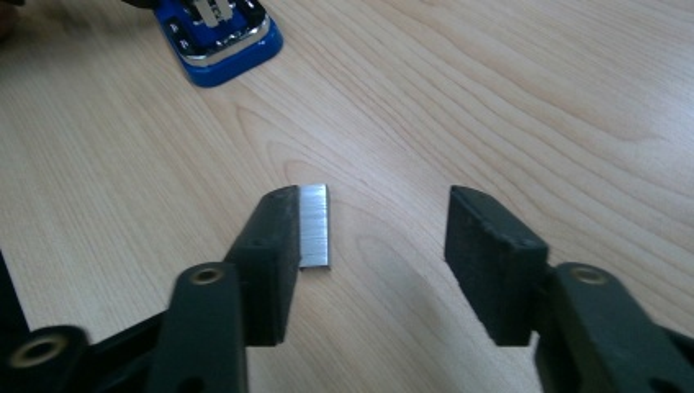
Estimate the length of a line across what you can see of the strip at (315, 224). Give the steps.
Physical size ≈ 3.5 cm
Opposite edges: (315, 184), (315, 266)
Size in the image = 266 − 184 = 82 px
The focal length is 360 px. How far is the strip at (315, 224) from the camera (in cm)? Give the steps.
Distance from the camera = focal length × physical size / size in the image = 360 × 3.5 / 82 = 15.4 cm
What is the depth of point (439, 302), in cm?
13.3
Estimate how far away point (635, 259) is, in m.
0.134
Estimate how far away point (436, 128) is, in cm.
17.0
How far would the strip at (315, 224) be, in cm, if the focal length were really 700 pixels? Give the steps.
Distance from the camera = focal length × physical size / size in the image = 700 × 3.5 / 82 = 29.9 cm
